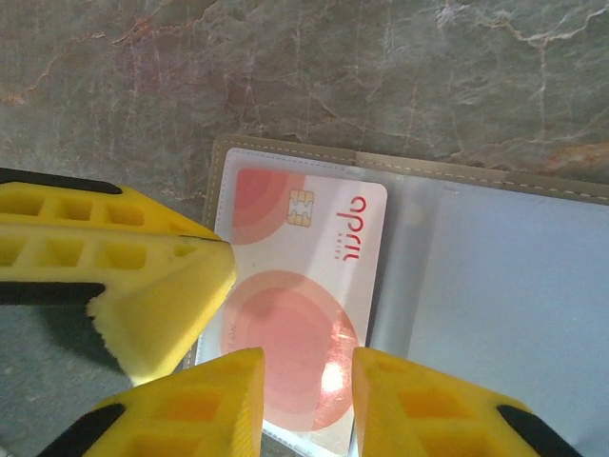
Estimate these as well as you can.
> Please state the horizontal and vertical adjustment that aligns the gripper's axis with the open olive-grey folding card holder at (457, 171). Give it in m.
Right 0.040 m; up 0.041 m
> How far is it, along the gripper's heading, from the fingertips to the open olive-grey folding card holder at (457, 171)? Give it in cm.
2.9 cm
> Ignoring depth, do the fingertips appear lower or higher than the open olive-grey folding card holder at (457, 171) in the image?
Lower
